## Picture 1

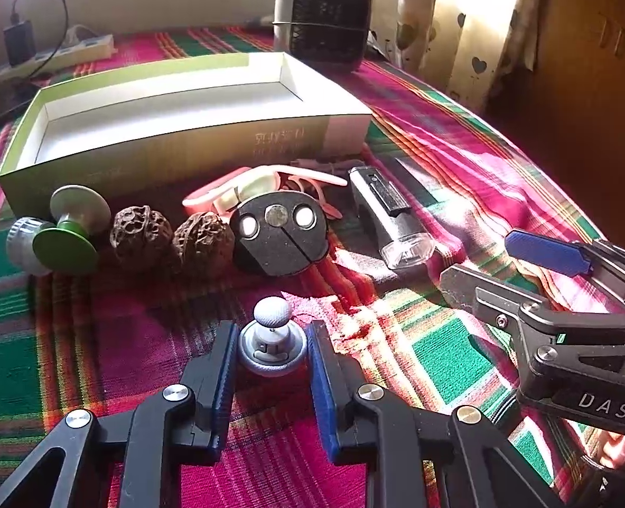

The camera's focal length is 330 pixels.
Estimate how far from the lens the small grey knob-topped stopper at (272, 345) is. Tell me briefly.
About 10.6 cm.
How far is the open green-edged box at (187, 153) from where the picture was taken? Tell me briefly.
Approximately 16.6 cm.
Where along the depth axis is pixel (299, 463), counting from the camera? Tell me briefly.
Approximately 9.9 cm.
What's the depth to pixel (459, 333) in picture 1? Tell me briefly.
Pixel (459, 333) in picture 1 sits about 15.0 cm away.
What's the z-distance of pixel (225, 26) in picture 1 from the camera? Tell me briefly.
51.7 cm or so.
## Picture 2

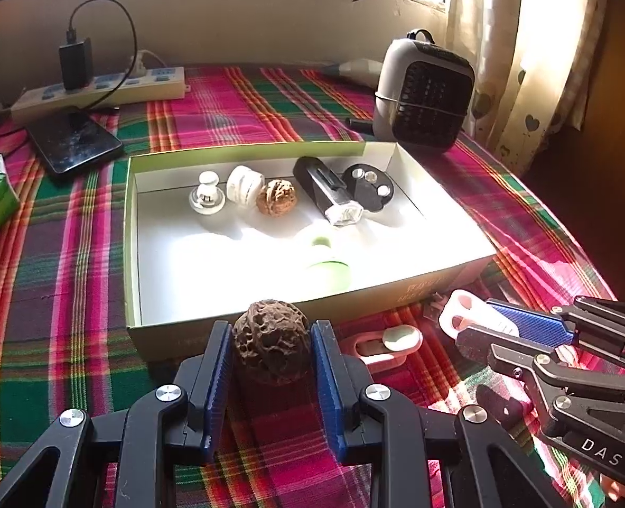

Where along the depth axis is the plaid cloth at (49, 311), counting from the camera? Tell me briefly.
Maybe 14.8 cm.
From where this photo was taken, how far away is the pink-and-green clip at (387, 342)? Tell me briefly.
About 16.7 cm.
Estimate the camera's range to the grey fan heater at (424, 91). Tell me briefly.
Roughly 31.5 cm.
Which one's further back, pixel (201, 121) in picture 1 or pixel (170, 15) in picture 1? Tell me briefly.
Pixel (170, 15) in picture 1 is further.
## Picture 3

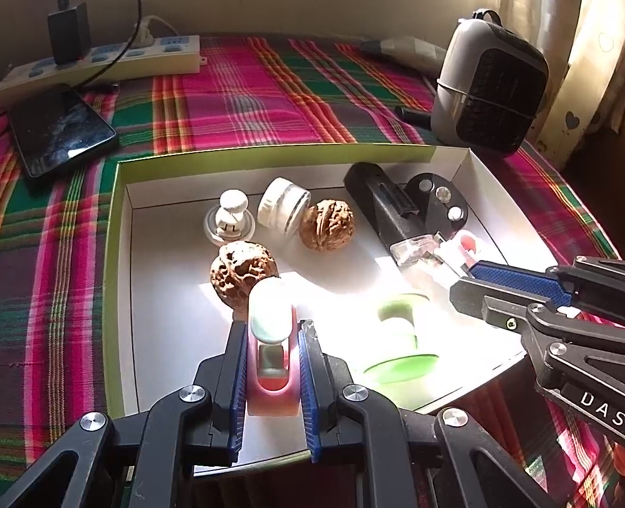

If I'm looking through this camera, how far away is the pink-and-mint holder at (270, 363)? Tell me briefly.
About 10.5 cm from the camera.
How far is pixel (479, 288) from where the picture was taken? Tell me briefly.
Close to 13.8 cm.
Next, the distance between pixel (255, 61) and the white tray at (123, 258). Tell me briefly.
About 31.5 cm.
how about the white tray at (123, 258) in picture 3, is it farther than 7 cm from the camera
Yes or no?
yes
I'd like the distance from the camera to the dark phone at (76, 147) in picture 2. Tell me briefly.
24.3 cm, roughly.
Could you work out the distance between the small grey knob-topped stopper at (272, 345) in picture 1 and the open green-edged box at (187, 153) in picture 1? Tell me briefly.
12.0 cm or so.
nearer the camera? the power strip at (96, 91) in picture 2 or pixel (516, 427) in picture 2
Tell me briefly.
Pixel (516, 427) in picture 2 is closest.
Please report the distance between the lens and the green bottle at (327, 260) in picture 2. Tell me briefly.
The green bottle at (327, 260) in picture 2 sits about 17.7 cm away.
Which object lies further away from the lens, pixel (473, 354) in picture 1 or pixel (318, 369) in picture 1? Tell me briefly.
Pixel (473, 354) in picture 1 is further away.
